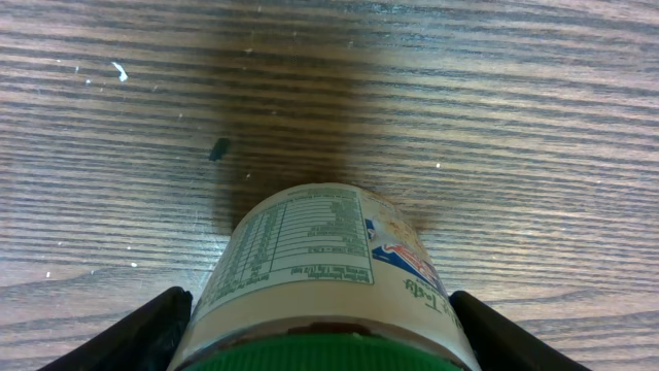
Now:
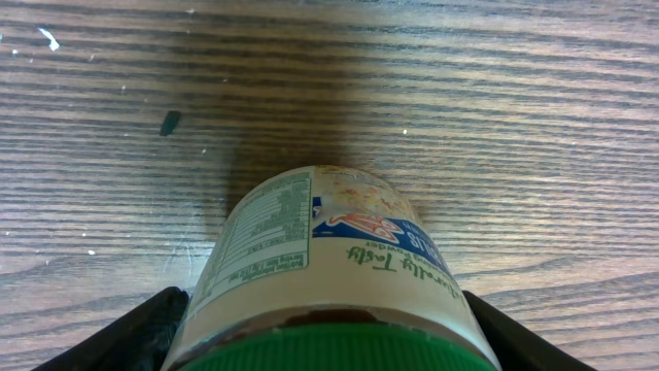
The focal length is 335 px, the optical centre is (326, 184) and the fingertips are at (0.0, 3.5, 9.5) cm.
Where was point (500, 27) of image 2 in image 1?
[533, 73]
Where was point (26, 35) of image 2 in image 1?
[99, 67]
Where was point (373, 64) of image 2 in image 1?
[412, 103]
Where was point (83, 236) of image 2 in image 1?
[128, 249]
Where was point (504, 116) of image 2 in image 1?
[533, 155]
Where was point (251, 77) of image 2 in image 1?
[298, 111]
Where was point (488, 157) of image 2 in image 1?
[516, 191]
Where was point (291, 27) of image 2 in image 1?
[339, 67]
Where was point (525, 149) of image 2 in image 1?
[552, 186]
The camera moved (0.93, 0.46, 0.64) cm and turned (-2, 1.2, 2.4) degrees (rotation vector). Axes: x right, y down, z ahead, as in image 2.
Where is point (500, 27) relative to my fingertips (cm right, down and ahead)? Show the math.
Match in image 1: (533, 73)
Lens distortion: small
Without the rotation = (533, 73) rotated by (2, -1.2, -2.4) degrees = (521, 53)
Parallax in y = 53 - 27 = 26 px
Pixels from centre = 53 - 184 = -131 px
Depth = (focal length · move down - pixels from centre · move ahead) / parallax = (335 · 0.46 - (-131) · 0.64) / 26 = (154.1 - (-83.84)) / 26 = 237.94 / 26 = 9.2 cm
Right of the camera = (x - centre x) · depth / focal length = (500 - 326) · 9.2 / 335 = 4.8 cm
Down from the camera = (y - centre y) · depth / focal length = (27 - 184) · 9.2 / 335 = -4.3 cm
Offset = (right, down, depth) - fingertips = (4.8, -4.3, 9.2) - (0.0, 3.5, 9.5) = (4.8, -7.8, -0.3) cm
Is that point where the fingertips would close? no
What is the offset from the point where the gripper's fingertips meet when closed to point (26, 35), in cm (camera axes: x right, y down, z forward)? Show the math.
Match in image 1: (99, 67)
Lens distortion: small
Without the rotation = (99, 67) rotated by (2, -1.2, -2.4) degrees = (81, 62)
Parallax in x = 81 - 26 = 55 px
Pixels from centre = 81 - 326 = -245 px
Depth = (focal length · move right - pixels from centre · move ahead) / parallax = (335 · 0.93 - (-245) · 0.64) / 55 = (311.55 - (-156.8)) / 55 = 468.35 / 55 = 8.5 cm
Right of the camera = (x - centre x) · depth / focal length = (26 - 326) · 8.5 / 335 = -7.6 cm
Down from the camera = (y - centre y) · depth / focal length = (35 - 184) · 8.5 / 335 = -3.8 cm
Offset = (right, down, depth) - fingertips = (-7.6, -3.8, 8.5) - (0.0, 3.5, 9.5) = (-7.6, -7.3, -1.0) cm
Is that point where the fingertips would close? no
